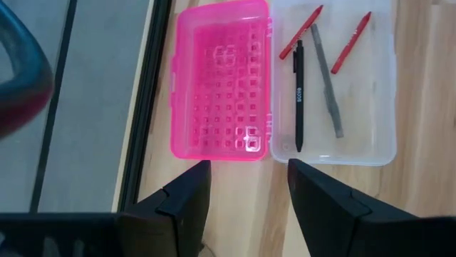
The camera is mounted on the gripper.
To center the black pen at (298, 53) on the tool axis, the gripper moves 3.1 inches to the right and 1.8 inches up.
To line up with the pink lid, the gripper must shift left.
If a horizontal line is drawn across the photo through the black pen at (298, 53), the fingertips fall below it.
